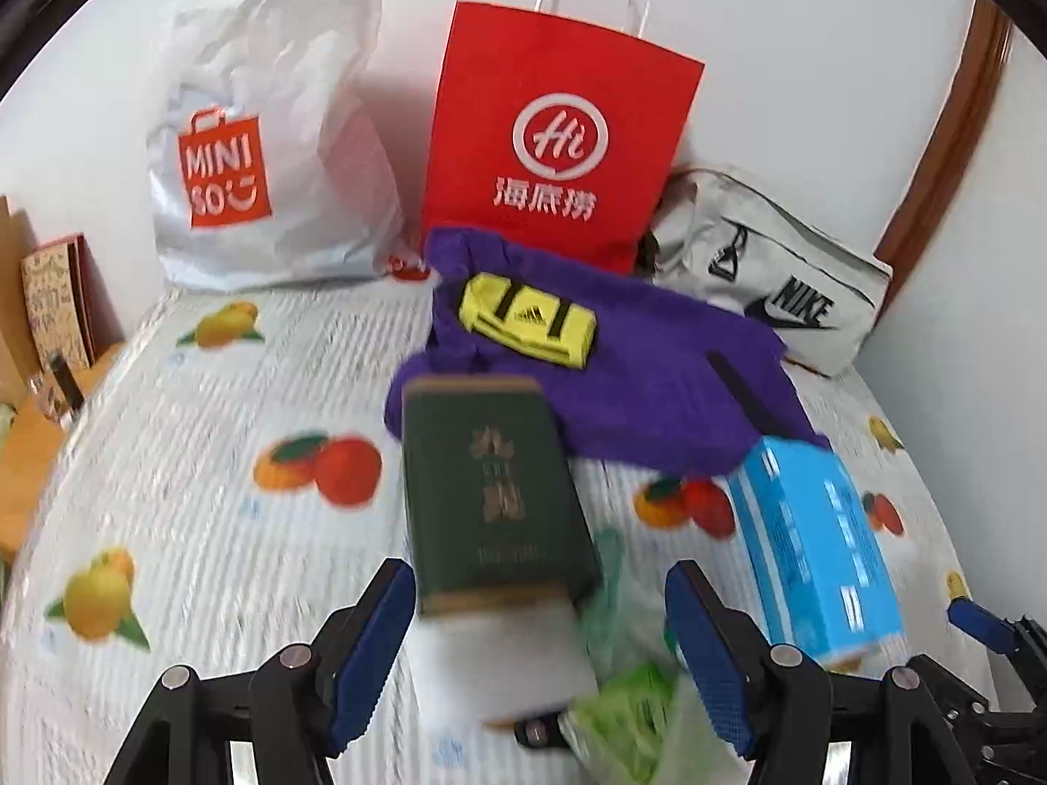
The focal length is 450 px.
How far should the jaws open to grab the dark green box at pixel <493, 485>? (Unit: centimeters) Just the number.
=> 7.8
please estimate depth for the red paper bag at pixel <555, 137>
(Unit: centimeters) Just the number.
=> 32.4
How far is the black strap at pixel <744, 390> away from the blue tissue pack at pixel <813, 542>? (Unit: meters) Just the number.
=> 0.207
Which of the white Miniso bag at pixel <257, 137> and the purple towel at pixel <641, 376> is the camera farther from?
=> purple towel
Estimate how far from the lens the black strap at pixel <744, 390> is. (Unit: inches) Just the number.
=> 15.8
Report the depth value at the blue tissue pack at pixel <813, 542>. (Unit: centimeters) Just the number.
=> 23.4
